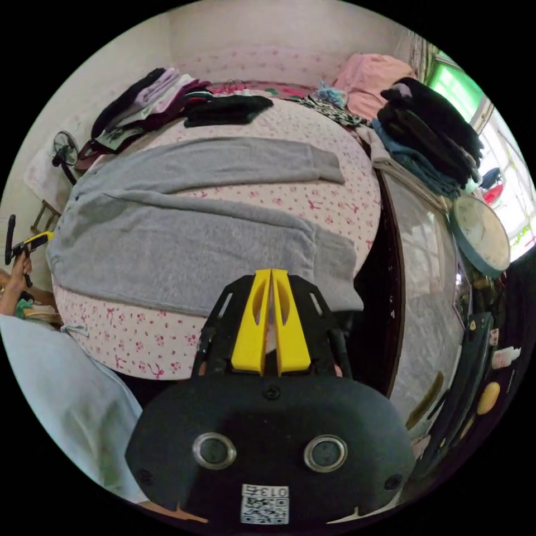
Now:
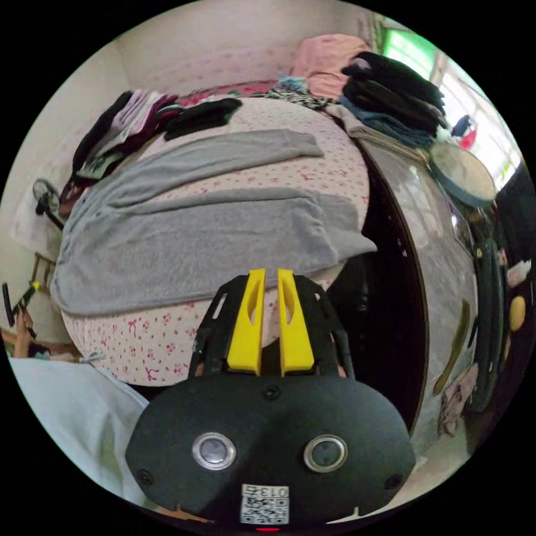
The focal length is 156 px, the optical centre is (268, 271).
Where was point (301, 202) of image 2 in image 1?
[296, 234]
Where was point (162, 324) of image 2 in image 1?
[135, 321]
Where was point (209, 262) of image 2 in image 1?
[188, 276]
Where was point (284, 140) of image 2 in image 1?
[306, 157]
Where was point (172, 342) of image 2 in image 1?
[140, 341]
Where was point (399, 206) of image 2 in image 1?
[402, 258]
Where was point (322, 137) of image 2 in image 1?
[344, 160]
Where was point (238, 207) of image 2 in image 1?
[231, 224]
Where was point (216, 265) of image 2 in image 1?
[194, 281]
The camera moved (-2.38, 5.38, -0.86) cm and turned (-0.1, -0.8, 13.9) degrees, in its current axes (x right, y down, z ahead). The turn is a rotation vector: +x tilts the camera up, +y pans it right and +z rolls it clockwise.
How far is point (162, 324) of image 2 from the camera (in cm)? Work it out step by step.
In image 1: (135, 321)
Lens distortion: too large to triangulate
Depth by eye ≈ 22.0 cm
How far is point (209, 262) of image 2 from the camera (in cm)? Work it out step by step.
In image 1: (188, 276)
Lens distortion: too large to triangulate
Depth by eye ≈ 24.5 cm
